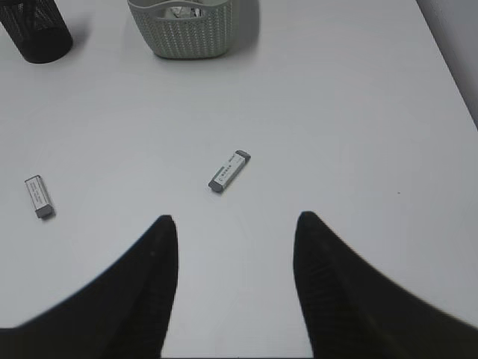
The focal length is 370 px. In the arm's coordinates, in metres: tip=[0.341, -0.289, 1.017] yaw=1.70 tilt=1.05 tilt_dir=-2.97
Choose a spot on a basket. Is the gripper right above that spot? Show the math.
Basket: pixel (205, 37)
Spot straight below the gripper: (256, 358)
Error right in the image ≈ -0.050 m
Error up in the image ≈ 0.381 m
Image right, in the arm's axes = (cos(yaw), sin(yaw)) = (cos(1.70), sin(1.70)) = (-0.129, 0.992)
Image up, in the arm's axes = (-sin(yaw), cos(yaw)) = (-0.992, -0.129)
Move = error right · image right + error up · image up = -0.050 · (-0.129, 0.992) + 0.381 · (-0.992, -0.129) = (-0.372, -0.099) m
Target = tip + move = (0.341, -0.289) + (-0.372, -0.099) = (-0.031, -0.388) m
Length of the move = √((-0.372)² + (-0.099)²) = 0.385 m
Lined up (within 0.02 m)? 0.385 ≥ 0.02, so no
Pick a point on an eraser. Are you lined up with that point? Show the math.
Eraser: pixel (225, 176)
Spot straight below the gripper: (256, 358)
Error right in the image ≈ -0.026 m
Error up in the image ≈ 0.178 m
Image right, in the arm's axes = (cos(yaw), sin(yaw)) = (cos(1.70), sin(1.70)) = (-0.129, 0.992)
Image up, in the arm's axes = (-sin(yaw), cos(yaw)) = (-0.992, -0.129)
Move = error right · image right + error up · image up = -0.026 · (-0.129, 0.992) + 0.178 · (-0.992, -0.129) = (-0.173, -0.049) m
Target = tip + move = (0.341, -0.289) + (-0.173, -0.049) = (0.168, -0.338) m
Length of the move = √((-0.173)² + (-0.049)²) = 0.180 m
Lined up (within 0.02 m)? 0.180 ≥ 0.02, so no
